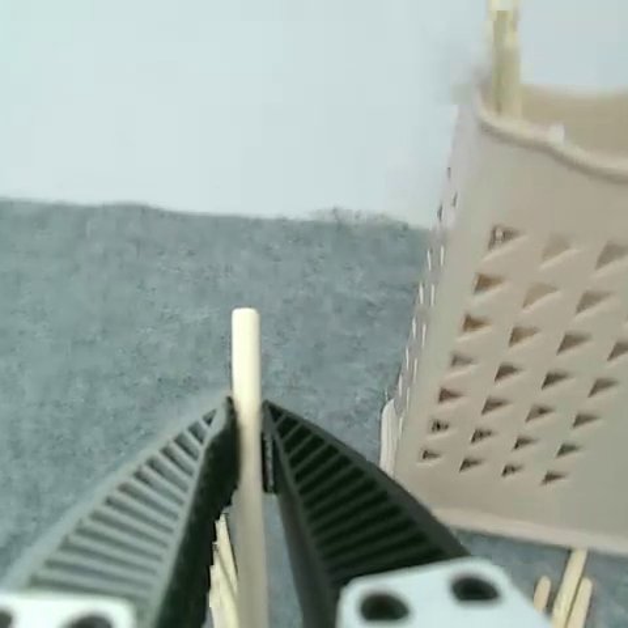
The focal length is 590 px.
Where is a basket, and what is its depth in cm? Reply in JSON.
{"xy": [565, 355], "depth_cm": 18.7}
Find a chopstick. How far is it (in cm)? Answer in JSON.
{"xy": [247, 433], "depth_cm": 13.0}
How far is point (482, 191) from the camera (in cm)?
17.0
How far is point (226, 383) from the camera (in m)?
0.299
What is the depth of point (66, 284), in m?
0.345
